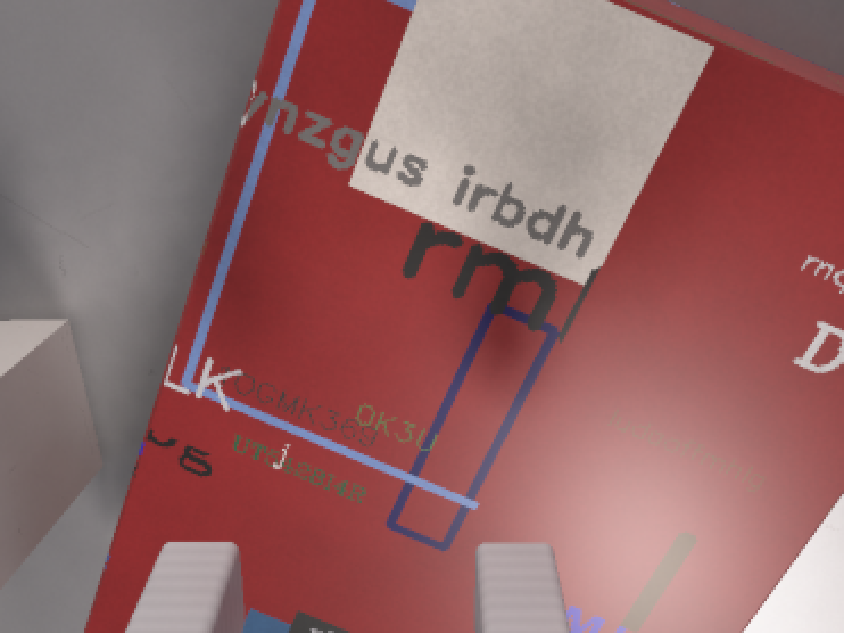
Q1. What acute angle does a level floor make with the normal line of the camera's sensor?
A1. 64°.

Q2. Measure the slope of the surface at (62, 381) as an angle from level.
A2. 90°.

